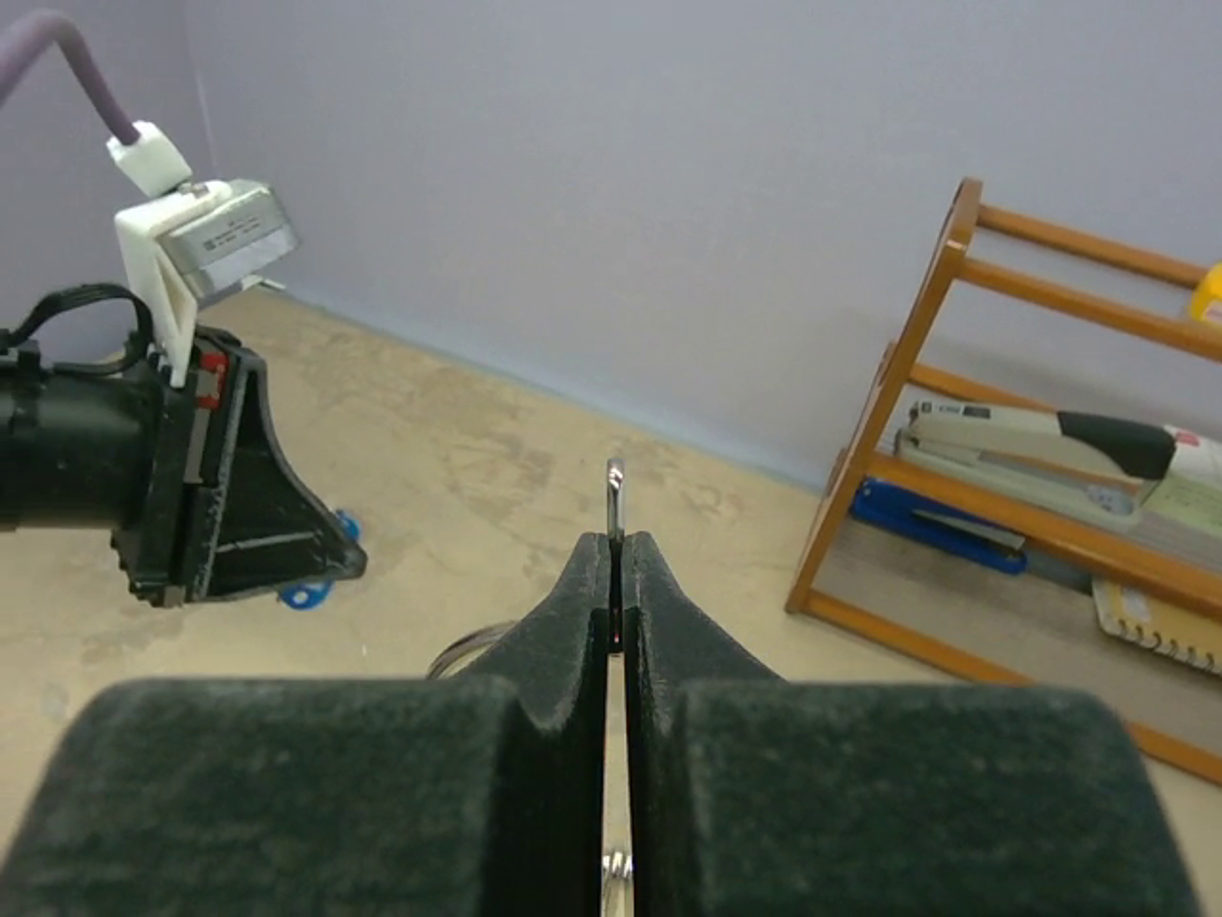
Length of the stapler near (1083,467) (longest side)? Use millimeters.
I'd say 150 mm.
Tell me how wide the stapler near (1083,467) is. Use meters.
That'd be about 0.055 m.
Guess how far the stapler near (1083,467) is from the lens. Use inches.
Roughly 17.6 in from the viewpoint.
